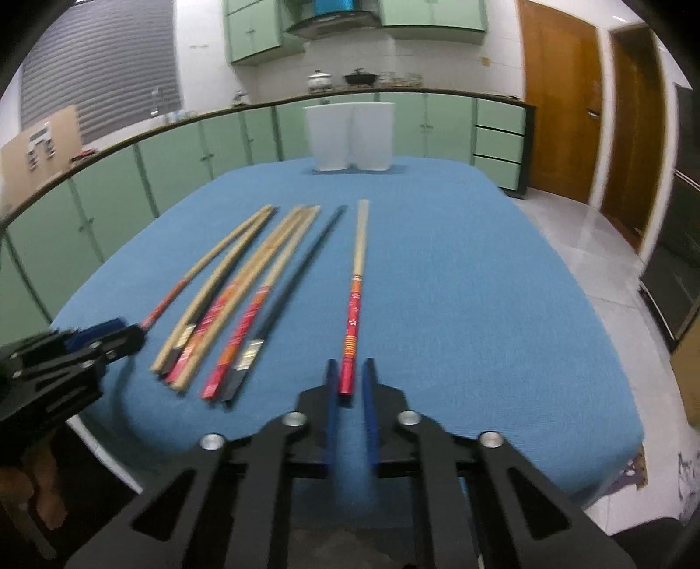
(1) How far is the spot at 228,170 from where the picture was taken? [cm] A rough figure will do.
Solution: Maybe 167 cm.
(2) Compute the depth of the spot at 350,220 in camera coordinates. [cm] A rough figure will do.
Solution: It's 27 cm away.
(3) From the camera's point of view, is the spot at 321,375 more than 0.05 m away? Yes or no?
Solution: Yes
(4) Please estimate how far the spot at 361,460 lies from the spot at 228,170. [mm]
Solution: About 2077 mm, straight-line.
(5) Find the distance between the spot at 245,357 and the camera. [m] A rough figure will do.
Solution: The spot at 245,357 sits about 0.14 m away.
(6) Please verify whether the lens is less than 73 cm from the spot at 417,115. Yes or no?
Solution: No
